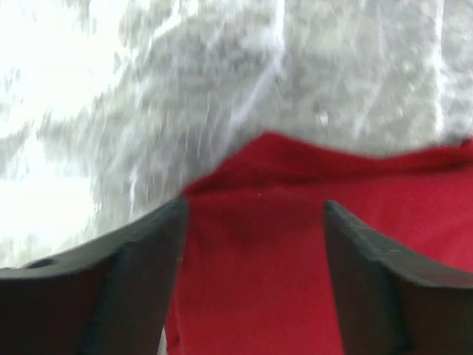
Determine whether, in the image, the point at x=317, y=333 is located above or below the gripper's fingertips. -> below
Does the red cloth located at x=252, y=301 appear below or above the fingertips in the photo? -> below
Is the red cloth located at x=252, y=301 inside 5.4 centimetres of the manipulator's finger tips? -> no
